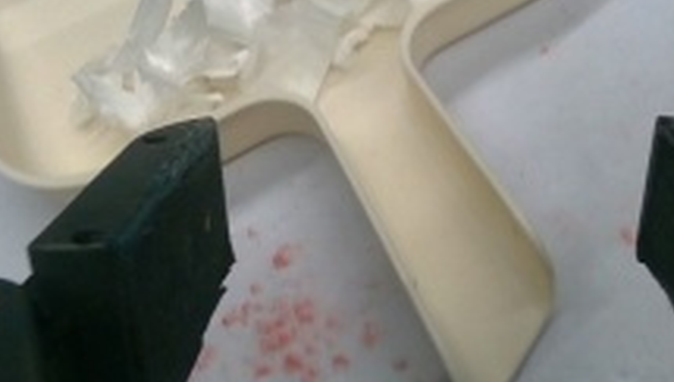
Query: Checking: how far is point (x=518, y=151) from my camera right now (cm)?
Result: 15.7
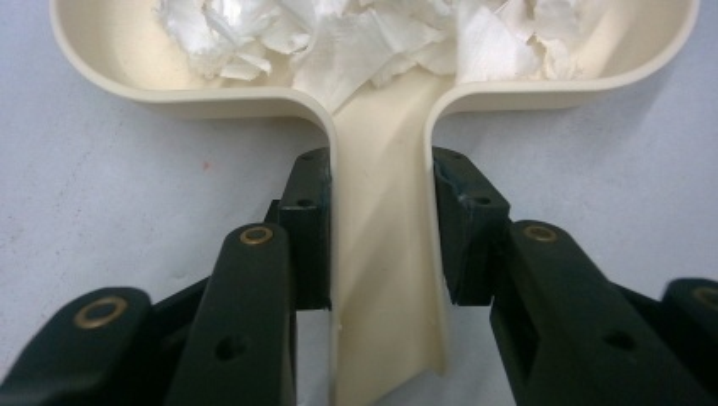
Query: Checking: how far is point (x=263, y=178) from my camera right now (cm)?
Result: 12.1
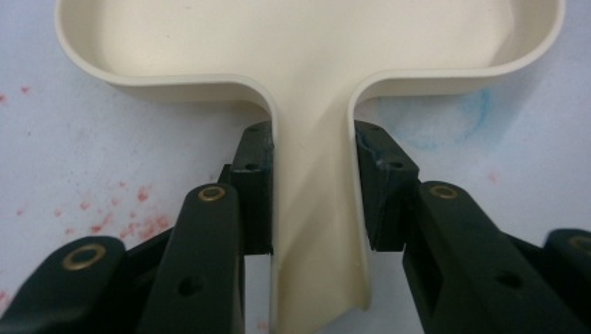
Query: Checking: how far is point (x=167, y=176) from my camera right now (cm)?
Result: 13.0
